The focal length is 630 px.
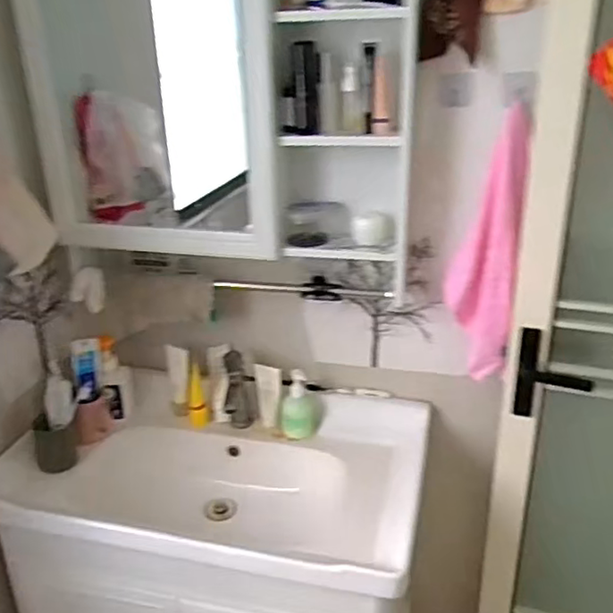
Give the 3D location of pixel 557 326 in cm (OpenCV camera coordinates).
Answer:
(44.3, 3.6, 110.9)

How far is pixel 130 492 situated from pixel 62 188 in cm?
63.3

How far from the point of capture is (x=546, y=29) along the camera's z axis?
94.4 centimetres

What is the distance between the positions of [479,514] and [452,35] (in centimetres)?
108.1

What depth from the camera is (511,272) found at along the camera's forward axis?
1103 millimetres

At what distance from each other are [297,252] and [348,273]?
0.137 metres

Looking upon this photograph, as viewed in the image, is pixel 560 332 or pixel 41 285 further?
pixel 41 285

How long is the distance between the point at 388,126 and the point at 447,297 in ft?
1.102

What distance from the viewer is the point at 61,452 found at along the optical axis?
124.4cm

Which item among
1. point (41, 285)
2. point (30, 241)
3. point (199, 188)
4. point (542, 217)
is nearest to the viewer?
point (542, 217)

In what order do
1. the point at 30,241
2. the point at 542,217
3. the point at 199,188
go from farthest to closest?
the point at 199,188 → the point at 30,241 → the point at 542,217

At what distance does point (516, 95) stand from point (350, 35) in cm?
29.4

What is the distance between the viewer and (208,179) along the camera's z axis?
205.3 cm

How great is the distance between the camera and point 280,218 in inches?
45.63

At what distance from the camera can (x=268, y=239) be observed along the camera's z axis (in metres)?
1.147

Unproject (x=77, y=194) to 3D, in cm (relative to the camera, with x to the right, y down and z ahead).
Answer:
(-45.2, -22.1, 123.8)

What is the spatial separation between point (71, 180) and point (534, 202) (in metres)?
0.862

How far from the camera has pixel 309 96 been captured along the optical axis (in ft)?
3.572

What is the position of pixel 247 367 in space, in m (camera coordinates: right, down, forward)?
(-0.127, 0.131, 1.343)

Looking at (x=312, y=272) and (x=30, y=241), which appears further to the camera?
(x=312, y=272)

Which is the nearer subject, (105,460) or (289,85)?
(289,85)

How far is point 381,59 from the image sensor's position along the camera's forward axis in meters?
1.020

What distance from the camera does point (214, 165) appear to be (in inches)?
81.13
